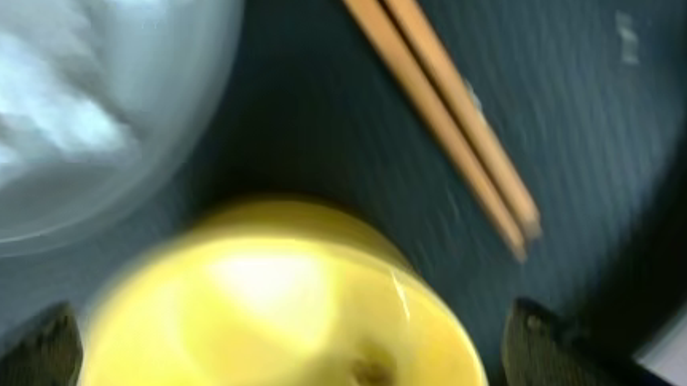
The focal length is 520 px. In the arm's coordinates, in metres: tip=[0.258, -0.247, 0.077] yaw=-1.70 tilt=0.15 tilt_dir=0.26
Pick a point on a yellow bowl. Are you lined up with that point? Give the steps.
Yellow bowl: at (279, 329)
Where the gripper would land: (309, 162)
Error right in the picture ≈ -0.010 m
Error up in the picture ≈ -0.068 m
Picture right, in the arm's axes = (cos(yaw), sin(yaw)) = (cos(-1.70), sin(-1.70)) = (-0.129, -0.992)
Picture up, in the arm's axes = (-sin(yaw), cos(yaw)) = (0.992, -0.129)
Move = error right * picture right + error up * picture up = -0.010 * (-0.129, -0.992) + (-0.068) * (0.992, -0.129) = (-0.066, 0.019) m
Target = tip + move = (0.258, -0.247) + (-0.066, 0.019) = (0.192, -0.228) m
Distance to move = sqrt((-0.066)^2 + 0.019^2) = 0.069 m
Lined up (within 0.02 m)? 0.069 >= 0.02, so no
